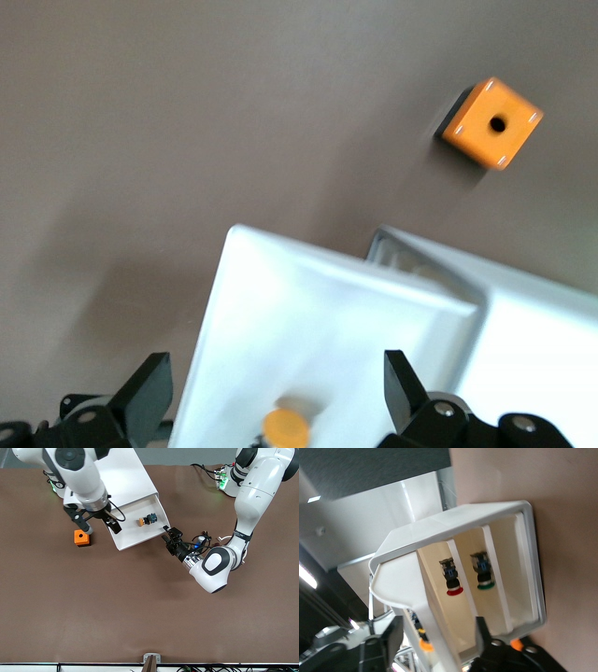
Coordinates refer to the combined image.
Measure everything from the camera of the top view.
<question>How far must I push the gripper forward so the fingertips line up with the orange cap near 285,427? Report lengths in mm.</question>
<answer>114</answer>
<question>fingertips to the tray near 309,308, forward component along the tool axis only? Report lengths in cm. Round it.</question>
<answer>12</answer>
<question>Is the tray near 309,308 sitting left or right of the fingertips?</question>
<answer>right</answer>
